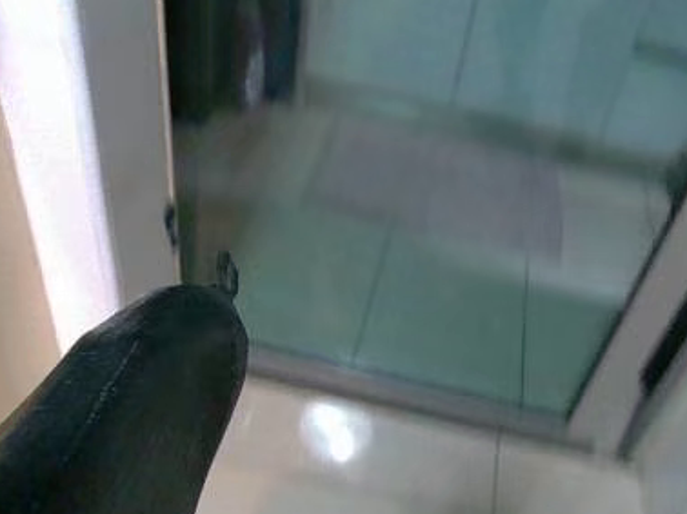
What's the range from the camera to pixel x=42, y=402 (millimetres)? 70 mm.
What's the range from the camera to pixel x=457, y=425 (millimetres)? 1000 mm.
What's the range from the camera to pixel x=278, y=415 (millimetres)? 984 mm.
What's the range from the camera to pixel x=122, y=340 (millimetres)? 78 mm.
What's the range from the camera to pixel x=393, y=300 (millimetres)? 1021 mm.
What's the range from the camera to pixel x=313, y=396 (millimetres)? 1016 mm.
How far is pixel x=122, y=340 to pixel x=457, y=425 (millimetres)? 965 mm.
